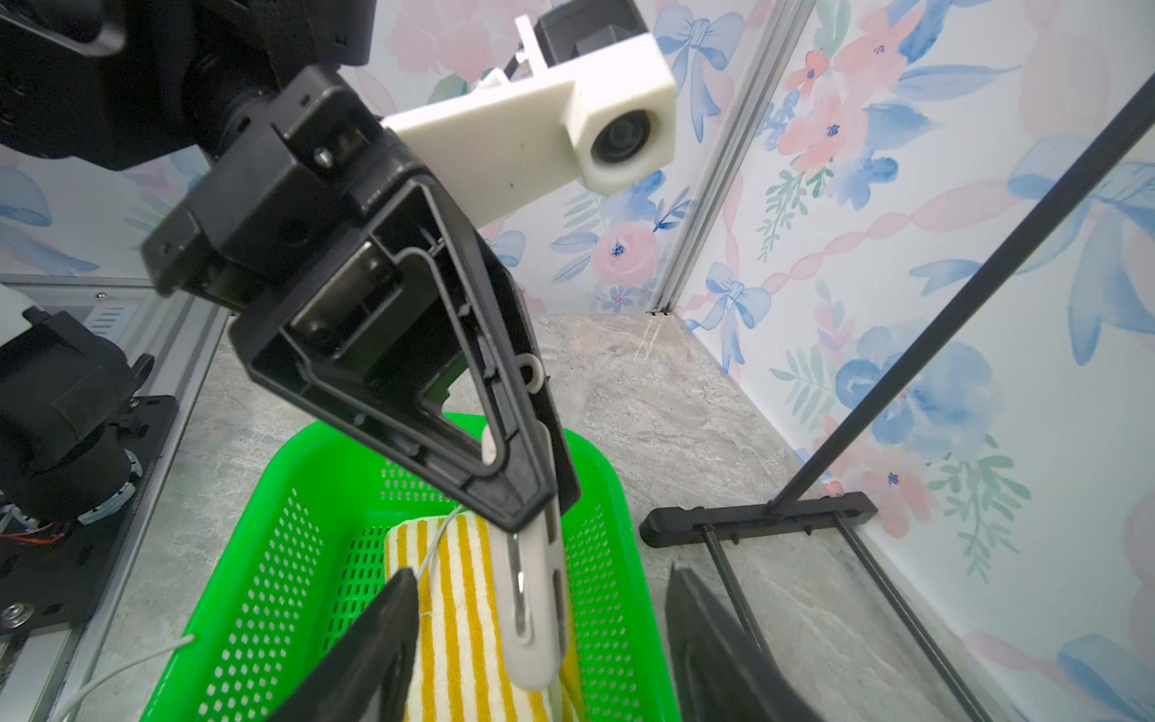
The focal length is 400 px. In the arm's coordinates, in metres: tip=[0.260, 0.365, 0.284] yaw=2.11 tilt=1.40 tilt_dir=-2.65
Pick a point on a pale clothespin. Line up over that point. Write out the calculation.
Pale clothespin: pixel (538, 615)
Where the gripper would land: (555, 592)
Offset right in the image: about -0.003 m
Offset up in the image: about -0.004 m
Image right, in the arm's axes = (cos(yaw), sin(yaw)) = (cos(2.11), sin(2.11)) = (-0.513, 0.858)
Image up, in the arm's axes = (-sin(yaw), cos(yaw)) = (-0.858, -0.513)
Move = offset right * image right + offset up * image up = -0.003 * (-0.513, 0.858) + (-0.004) * (-0.858, -0.513) = (0.005, -0.001) m
Goal = tip + move = (0.260, 0.365) + (0.005, -0.001) = (0.265, 0.364) m
Length of the move = sqrt(0.005^2 + (-0.001)^2) = 0.005 m
Already lined up (within 0.02 m)? 0.005 < 0.02, so yes
